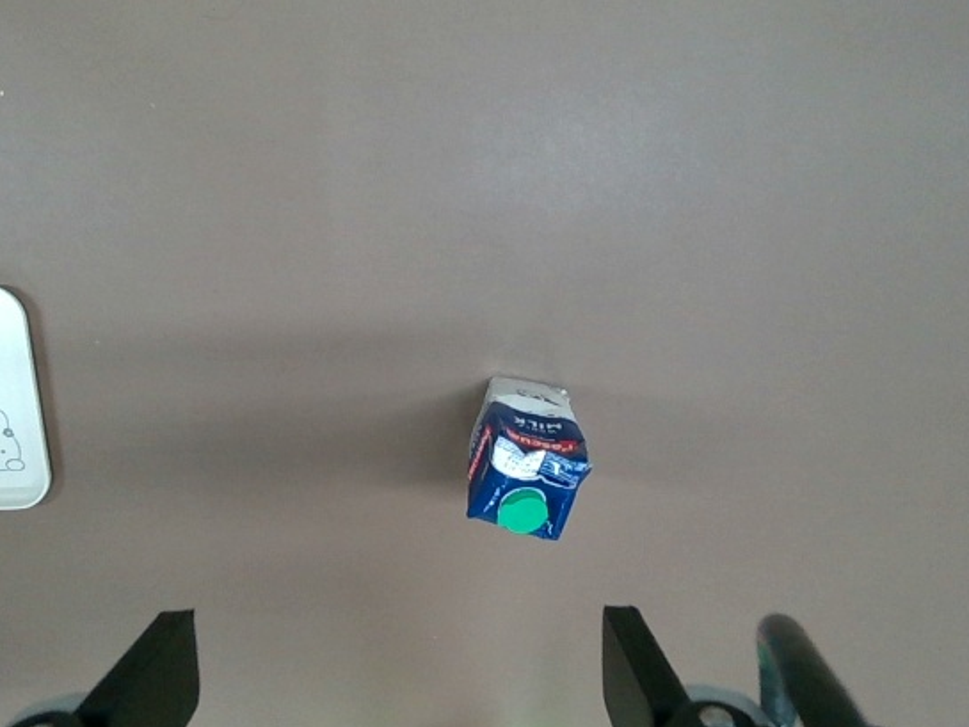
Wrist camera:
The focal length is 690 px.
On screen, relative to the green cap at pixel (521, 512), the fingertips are lower.
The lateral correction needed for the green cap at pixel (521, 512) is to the right.
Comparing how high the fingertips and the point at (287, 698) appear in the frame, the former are higher.
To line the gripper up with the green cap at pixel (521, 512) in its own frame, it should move 0.07 m right and 0.08 m down.
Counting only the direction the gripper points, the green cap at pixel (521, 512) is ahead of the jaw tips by 0.32 m.
